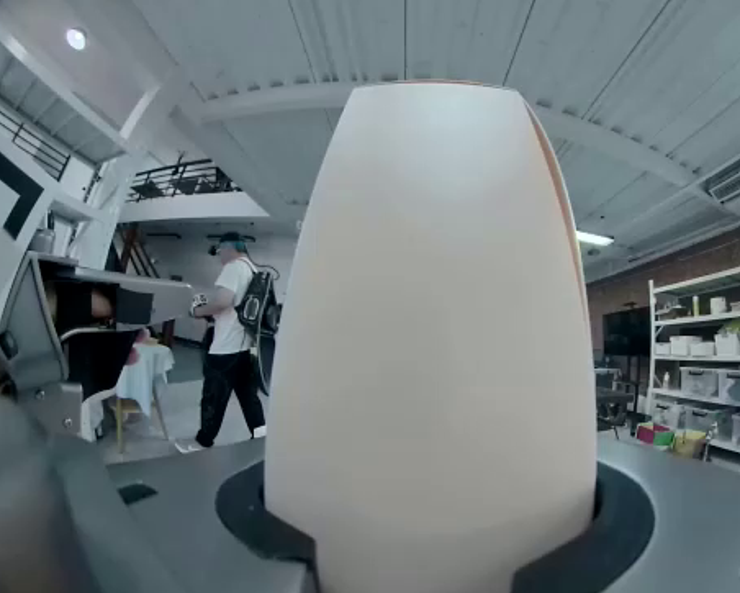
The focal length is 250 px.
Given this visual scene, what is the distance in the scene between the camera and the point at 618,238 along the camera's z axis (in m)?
2.59

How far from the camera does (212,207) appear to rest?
4242 mm

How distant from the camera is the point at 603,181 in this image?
5.849 feet

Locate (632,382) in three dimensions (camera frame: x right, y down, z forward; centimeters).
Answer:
(374.9, 130.2, 220.9)

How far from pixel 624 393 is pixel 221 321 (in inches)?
134.70

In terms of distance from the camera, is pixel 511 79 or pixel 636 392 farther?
pixel 636 392

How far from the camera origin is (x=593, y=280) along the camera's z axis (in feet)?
12.18

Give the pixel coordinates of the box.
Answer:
[699, 382]

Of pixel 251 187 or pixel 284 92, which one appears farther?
pixel 251 187

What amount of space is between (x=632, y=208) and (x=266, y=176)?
4.95 meters

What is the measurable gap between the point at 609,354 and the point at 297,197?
567.0cm

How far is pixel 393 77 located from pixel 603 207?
2.91 m

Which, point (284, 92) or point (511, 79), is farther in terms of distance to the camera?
point (284, 92)

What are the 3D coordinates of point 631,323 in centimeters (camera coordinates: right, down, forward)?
(386.6, 41.0, 240.5)

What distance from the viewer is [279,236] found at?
523.2 centimetres

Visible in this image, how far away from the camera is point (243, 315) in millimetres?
1635

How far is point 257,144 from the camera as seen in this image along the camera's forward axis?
8.513 ft

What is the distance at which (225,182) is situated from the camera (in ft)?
14.99
